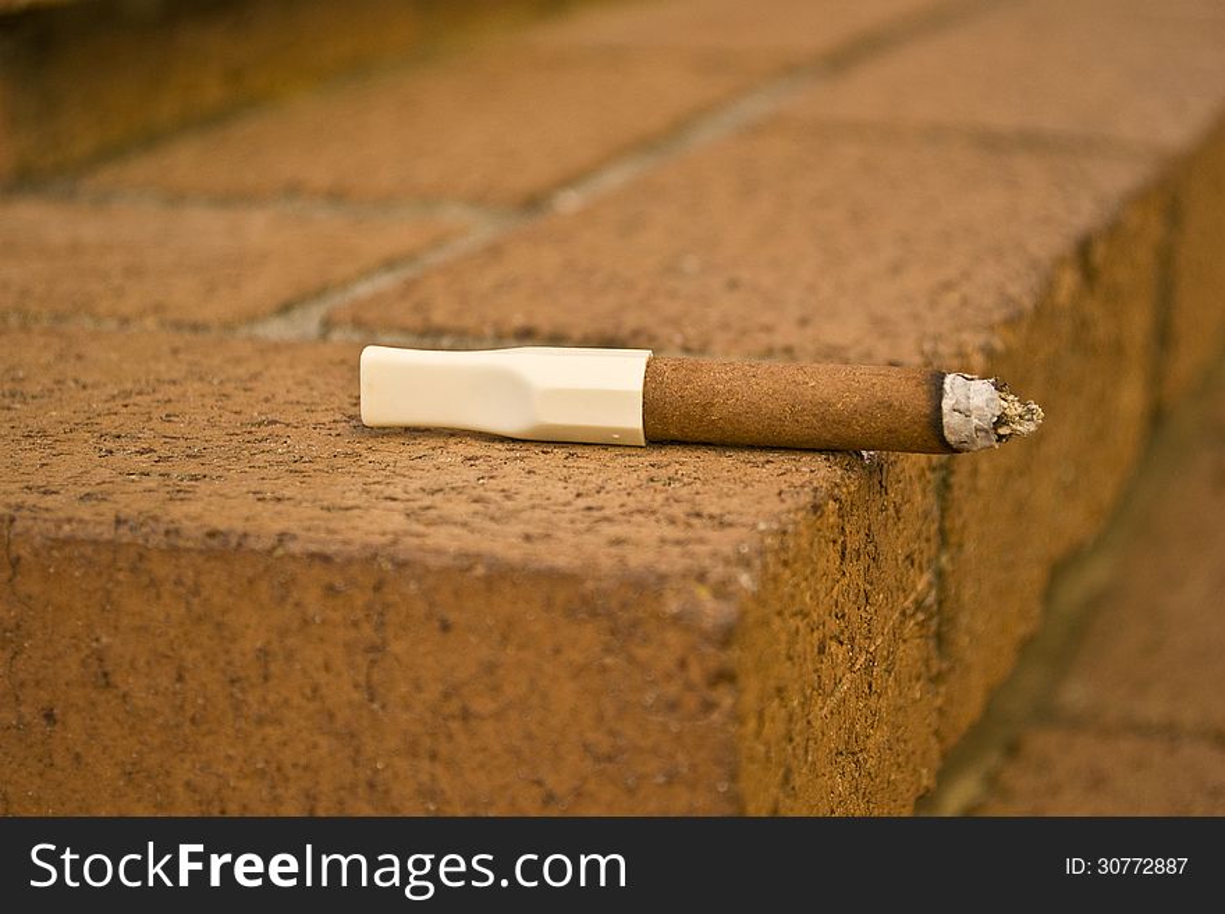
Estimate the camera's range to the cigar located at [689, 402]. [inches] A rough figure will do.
13 in or so.

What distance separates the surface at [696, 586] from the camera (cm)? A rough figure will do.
The depth is 29 cm.

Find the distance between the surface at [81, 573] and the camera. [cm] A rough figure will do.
It's roughly 31 cm from the lens.

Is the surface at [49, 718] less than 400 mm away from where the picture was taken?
Yes.

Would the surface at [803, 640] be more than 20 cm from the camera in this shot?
Yes.

